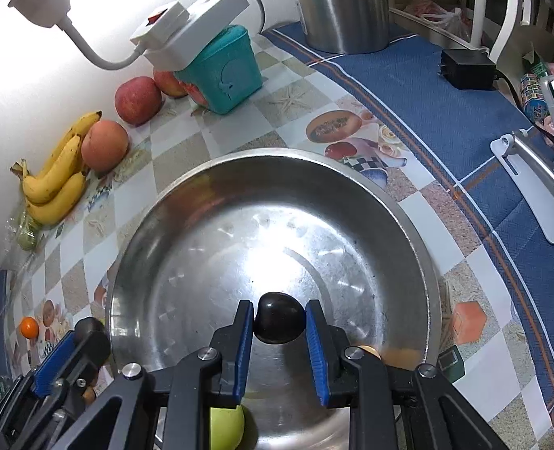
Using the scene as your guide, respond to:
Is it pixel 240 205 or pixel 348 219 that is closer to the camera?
pixel 348 219

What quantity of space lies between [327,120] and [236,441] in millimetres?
261

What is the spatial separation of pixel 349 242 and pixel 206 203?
0.12 meters

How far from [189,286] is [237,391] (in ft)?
0.45

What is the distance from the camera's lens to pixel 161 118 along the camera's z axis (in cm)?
29.9

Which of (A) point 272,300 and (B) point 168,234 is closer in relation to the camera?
(A) point 272,300

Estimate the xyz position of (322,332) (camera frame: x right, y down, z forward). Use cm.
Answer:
(1.8, 4.1, 8.7)

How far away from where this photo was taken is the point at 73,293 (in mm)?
221

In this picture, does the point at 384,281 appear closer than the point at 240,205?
Yes

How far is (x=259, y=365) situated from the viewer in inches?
5.78

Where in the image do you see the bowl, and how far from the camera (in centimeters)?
(278, 153), 17.0 centimeters

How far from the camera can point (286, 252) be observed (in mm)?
175

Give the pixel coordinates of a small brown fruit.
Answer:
(371,350)

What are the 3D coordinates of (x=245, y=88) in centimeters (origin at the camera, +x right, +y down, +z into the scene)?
(-3.5, -15.3, 24.6)

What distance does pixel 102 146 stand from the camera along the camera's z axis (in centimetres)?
24.8

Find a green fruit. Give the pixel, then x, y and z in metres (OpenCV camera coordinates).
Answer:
(227,424), at (-0.029, 0.116, 0.107)

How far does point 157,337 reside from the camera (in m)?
0.17

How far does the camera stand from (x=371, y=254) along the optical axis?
0.15 meters

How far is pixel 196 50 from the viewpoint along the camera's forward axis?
173mm

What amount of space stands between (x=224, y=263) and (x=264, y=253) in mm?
32
